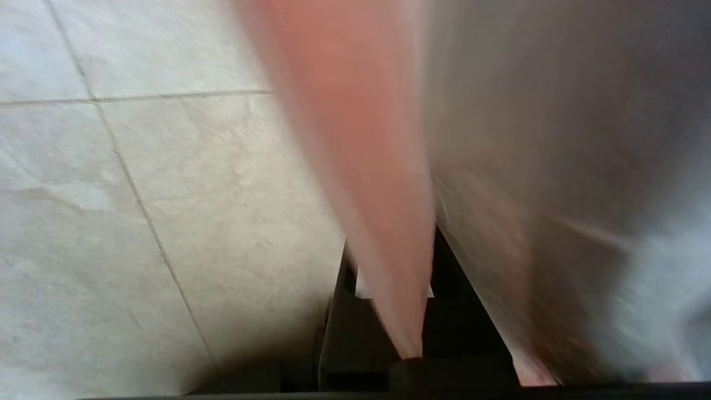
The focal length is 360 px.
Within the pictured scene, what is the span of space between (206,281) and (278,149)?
0.193 metres

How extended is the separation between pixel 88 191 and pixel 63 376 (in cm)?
32.6

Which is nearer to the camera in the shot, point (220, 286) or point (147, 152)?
point (147, 152)

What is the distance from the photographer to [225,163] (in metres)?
0.337

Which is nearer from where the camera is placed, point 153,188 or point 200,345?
point 153,188

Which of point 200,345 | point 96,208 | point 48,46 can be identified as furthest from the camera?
point 200,345

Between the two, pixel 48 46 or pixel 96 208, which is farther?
pixel 96 208

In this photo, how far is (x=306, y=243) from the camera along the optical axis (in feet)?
1.353

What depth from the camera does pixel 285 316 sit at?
481mm

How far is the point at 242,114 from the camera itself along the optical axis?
0.313m

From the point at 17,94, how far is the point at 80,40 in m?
0.069

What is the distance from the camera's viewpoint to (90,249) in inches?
14.62

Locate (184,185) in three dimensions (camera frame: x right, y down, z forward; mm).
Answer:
(-162, -20, 344)

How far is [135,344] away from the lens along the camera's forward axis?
47.1 centimetres

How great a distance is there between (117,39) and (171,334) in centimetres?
36.0

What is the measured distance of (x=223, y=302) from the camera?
0.447 metres

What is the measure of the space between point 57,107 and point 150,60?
0.282ft

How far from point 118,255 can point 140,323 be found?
116 millimetres

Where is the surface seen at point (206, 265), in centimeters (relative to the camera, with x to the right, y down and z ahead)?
(-16.6, 6.7, 40.8)

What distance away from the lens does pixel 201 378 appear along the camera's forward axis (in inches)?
20.97

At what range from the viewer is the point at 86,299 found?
41.1 centimetres

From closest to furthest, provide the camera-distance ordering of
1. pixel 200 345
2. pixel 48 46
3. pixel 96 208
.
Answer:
pixel 48 46, pixel 96 208, pixel 200 345

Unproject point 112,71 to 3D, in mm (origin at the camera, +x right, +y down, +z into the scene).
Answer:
(-186, -104, 277)
